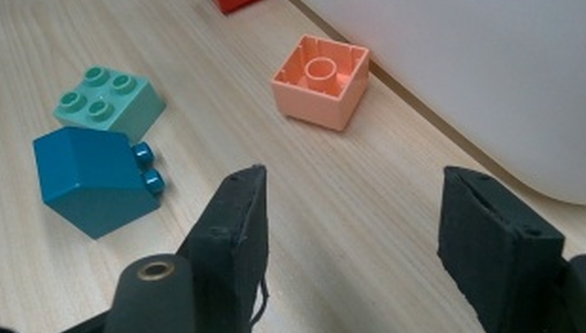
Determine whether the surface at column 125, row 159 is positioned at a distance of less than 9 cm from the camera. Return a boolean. False
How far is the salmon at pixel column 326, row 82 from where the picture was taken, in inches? 6.7 in.
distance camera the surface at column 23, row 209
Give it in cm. 18.1 cm.
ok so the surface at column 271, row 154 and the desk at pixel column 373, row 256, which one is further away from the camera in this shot The surface at column 271, row 154.
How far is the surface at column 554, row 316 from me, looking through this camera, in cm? 6.4 cm.
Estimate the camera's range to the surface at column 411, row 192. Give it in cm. 15.8 cm.
